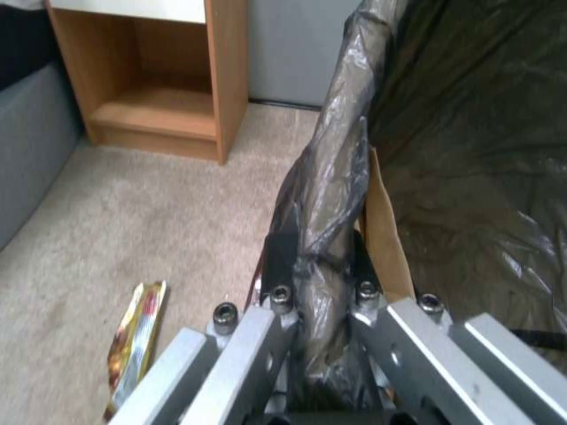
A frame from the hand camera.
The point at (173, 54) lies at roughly 97 cm from the camera.
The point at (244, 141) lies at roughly 89 cm from the camera.
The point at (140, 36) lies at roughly 95 cm from the camera.
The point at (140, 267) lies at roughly 58 cm from the camera.
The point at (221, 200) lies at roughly 72 cm from the camera.
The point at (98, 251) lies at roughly 60 cm from the camera.
